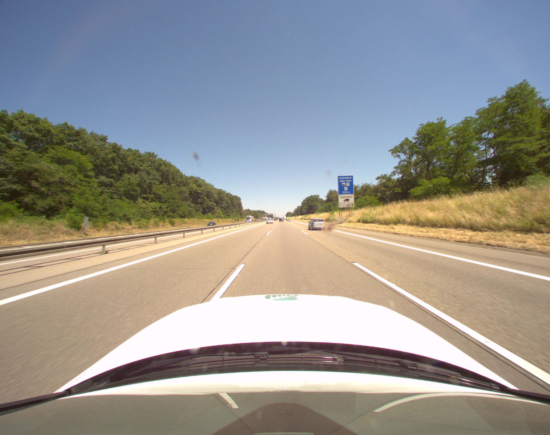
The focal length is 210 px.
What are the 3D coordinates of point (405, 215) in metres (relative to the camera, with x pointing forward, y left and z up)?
(20.68, -12.71, 0.12)

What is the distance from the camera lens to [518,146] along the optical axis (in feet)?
65.2

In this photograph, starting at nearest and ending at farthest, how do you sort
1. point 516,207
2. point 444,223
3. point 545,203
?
point 545,203 → point 516,207 → point 444,223

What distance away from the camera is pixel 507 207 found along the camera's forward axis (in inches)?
469

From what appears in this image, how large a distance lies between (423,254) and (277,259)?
5837 millimetres

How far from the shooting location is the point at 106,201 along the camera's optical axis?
121 feet

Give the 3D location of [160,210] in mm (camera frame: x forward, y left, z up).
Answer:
(65586, 37676, 1718)

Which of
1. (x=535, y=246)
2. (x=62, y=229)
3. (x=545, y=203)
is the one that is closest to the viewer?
(x=535, y=246)

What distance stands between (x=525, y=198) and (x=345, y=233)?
11.3 m

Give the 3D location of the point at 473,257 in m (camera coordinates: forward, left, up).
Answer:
(7.48, -7.08, -1.47)

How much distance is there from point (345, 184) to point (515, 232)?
29324mm

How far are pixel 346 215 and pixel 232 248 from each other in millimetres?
35475

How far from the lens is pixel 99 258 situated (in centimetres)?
859

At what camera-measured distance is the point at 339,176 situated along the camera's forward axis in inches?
1524

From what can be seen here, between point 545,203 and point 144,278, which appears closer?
point 144,278

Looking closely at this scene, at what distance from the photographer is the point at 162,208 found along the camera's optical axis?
54748 millimetres

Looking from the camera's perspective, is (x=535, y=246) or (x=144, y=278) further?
(x=535, y=246)

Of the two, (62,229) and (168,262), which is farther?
(62,229)

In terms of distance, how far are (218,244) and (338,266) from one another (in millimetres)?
7958

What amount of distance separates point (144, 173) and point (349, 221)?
206 feet

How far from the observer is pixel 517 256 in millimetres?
7419

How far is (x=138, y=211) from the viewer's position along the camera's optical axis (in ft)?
155

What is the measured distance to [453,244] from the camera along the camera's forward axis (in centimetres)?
1113
